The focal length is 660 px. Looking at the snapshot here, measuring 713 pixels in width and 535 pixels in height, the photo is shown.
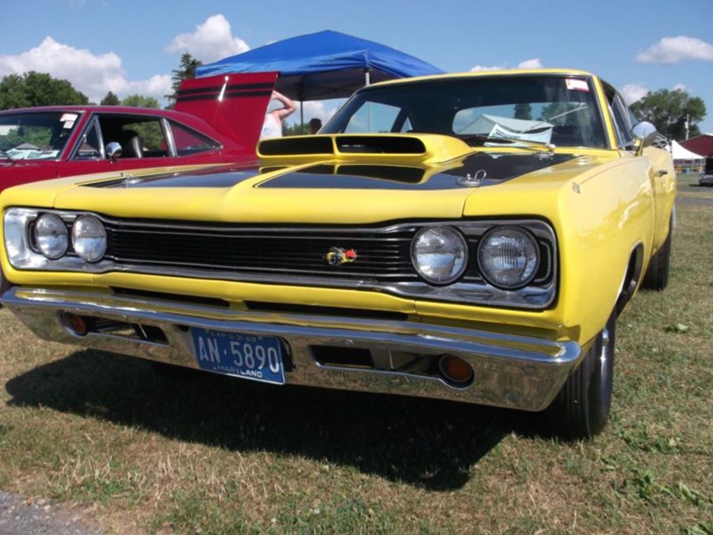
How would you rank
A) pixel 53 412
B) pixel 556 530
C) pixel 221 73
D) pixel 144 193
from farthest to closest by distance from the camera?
pixel 221 73, pixel 53 412, pixel 144 193, pixel 556 530

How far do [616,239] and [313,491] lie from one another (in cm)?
133

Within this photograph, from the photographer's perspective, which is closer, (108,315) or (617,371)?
(108,315)

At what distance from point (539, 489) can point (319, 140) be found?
1721 mm

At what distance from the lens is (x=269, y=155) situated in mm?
3160

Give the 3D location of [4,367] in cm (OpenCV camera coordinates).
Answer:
(-192, 54, 358)

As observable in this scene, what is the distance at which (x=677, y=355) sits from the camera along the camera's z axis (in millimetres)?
3539

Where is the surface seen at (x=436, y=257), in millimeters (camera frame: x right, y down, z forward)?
(241, -30, 1965)

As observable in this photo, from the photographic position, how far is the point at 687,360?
3.47 metres

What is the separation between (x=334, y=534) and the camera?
2.03 metres

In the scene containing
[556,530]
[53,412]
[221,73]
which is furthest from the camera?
[221,73]

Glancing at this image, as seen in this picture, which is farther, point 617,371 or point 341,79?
point 341,79

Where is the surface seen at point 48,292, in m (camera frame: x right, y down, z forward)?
(-1.23, 0.10, 2.62)

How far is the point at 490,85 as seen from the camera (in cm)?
350

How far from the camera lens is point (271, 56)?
32.5 ft

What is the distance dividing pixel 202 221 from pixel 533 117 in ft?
6.24

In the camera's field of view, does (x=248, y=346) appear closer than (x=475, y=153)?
Yes

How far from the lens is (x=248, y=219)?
2135 mm

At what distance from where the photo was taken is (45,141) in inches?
218

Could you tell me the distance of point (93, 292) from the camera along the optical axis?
2.53 meters

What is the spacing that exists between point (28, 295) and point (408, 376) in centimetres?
161

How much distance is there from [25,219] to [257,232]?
44.9 inches

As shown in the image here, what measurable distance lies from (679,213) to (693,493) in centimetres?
1155
